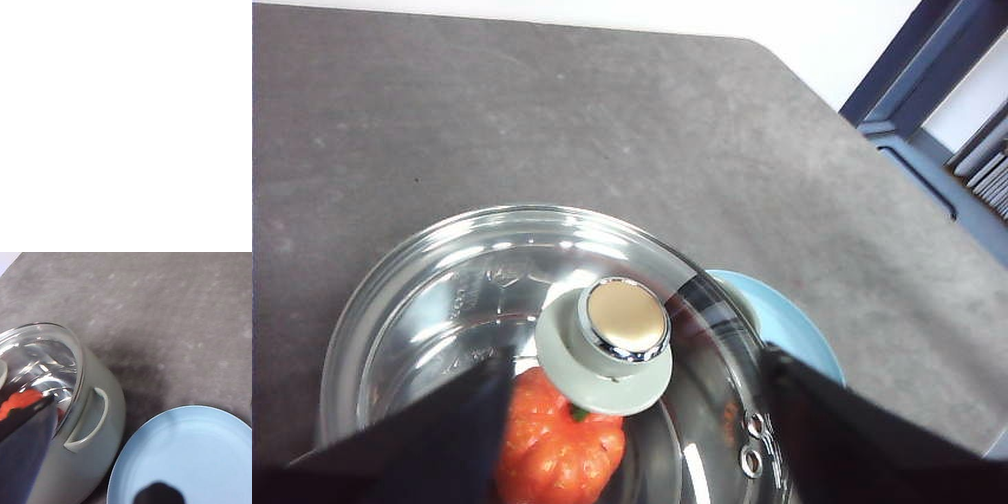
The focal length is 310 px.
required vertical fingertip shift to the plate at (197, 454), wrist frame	Down: 8.0 inches
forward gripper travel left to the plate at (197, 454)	7.9 inches
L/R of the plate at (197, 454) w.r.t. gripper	Right
